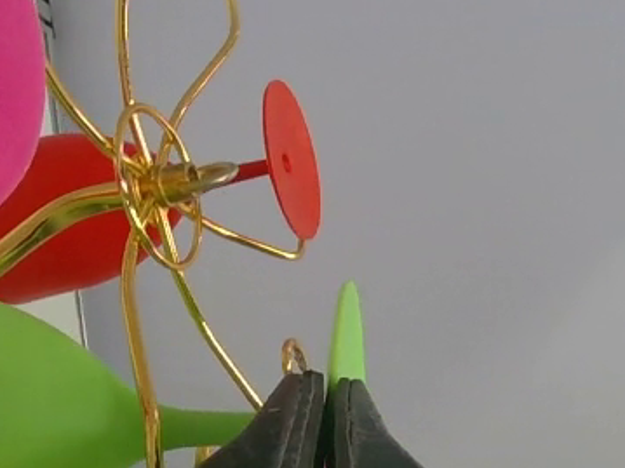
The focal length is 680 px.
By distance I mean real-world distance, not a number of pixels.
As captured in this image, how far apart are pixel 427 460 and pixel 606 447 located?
0.679 ft

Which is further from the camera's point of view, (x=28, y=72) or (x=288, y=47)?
(x=288, y=47)

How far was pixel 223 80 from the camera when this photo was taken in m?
0.849

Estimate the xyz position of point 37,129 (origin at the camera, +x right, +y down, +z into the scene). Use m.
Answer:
(-0.057, -0.021, 0.150)

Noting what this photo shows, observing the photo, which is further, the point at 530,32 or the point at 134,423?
the point at 530,32

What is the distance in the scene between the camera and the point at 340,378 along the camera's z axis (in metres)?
0.135

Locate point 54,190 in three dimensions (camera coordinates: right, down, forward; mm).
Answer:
(-123, -20, 338)

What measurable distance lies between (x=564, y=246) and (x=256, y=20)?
45.0cm

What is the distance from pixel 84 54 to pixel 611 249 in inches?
26.73

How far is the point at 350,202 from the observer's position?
2.647ft

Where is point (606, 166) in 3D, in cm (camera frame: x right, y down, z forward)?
(33.2, -7.7, 76.0)

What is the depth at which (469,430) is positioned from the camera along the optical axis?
767 millimetres

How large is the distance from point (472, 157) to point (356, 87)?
6.24 inches

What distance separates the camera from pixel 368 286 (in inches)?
31.36

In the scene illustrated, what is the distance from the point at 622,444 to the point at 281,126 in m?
0.625

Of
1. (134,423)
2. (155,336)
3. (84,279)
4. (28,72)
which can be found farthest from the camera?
(155,336)

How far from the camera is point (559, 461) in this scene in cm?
74.7

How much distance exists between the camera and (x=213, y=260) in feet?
2.726

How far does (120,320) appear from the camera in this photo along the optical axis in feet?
2.708

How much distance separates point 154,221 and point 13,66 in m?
0.098

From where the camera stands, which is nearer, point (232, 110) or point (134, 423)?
point (134, 423)

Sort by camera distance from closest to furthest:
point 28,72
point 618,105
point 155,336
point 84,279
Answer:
point 28,72, point 84,279, point 618,105, point 155,336

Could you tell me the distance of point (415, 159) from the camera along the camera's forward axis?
0.797m
